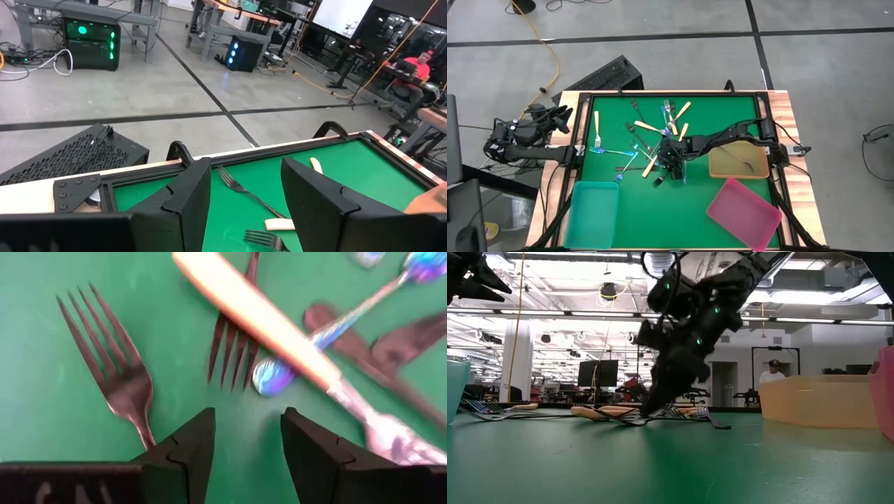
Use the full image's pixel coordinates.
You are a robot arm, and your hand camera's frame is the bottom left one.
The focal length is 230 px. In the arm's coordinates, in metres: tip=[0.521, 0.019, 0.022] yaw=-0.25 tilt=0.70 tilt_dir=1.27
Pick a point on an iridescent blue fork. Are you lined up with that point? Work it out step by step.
Iridescent blue fork: at (274, 375)
Where the gripper would land if it went straight down: (243, 422)
Offset right in the image ≈ 0.017 m
Offset up in the image ≈ 0.025 m
Image right, in the arm's axes = (cos(yaw), sin(yaw)) = (cos(-0.25), sin(-0.25)) = (0.969, -0.247)
Image up, in the arm's axes = (-sin(yaw), cos(yaw)) = (0.247, 0.969)
Move = offset right × image right + offset up × image up = 0.017 × (0.969, -0.247) + 0.025 × (0.247, 0.969) = (0.023, 0.020) m
New position = tip + move = (0.521, 0.019) + (0.023, 0.020) = (0.544, 0.039) m
Distance to move = √(0.023² + 0.020²) = 0.030 m
Lined up (within 0.02 m)? 0.030 ≥ 0.02, so no
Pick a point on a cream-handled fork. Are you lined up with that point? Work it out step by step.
Cream-handled fork: at (259, 322)
Where the gripper would land if it went straight down: (243, 422)
Offset right in the image ≈ 0.006 m
Offset up in the image ≈ 0.047 m
Image right, in the arm's axes = (cos(yaw), sin(yaw)) = (cos(-0.25), sin(-0.25)) = (0.969, -0.247)
Image up, in the arm's axes = (-sin(yaw), cos(yaw)) = (0.247, 0.969)
Move = offset right × image right + offset up × image up = 0.006 × (0.969, -0.247) + 0.047 × (0.247, 0.969) = (0.017, 0.044) m
New position = tip + move = (0.521, 0.019) + (0.017, 0.044) = (0.538, 0.063) m
Distance to move = √(0.017² + 0.044²) = 0.047 m
Lined up (within 0.02 m)? 0.047 ≥ 0.02, so no
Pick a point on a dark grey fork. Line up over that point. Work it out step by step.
Dark grey fork: at (115, 367)
Where the gripper would land if it went straight down: (243, 422)
Offset right in the image ≈ -0.068 m
Offset up in the image ≈ 0.026 m
Image right, in the arm's axes = (cos(yaw), sin(yaw)) = (cos(-0.25), sin(-0.25)) = (0.969, -0.247)
Image up, in the arm's axes = (-sin(yaw), cos(yaw)) = (0.247, 0.969)
Move = offset right × image right + offset up × image up = -0.068 × (0.969, -0.247) + 0.026 × (0.247, 0.969) = (-0.059, 0.042) m
New position = tip + move = (0.521, 0.019) + (-0.059, 0.042) = (0.462, 0.061) m
Distance to move = √((-0.059)² + 0.042²) = 0.072 m
Lined up before moving (within 0.02 m)? 0.072 ≥ 0.02, so no
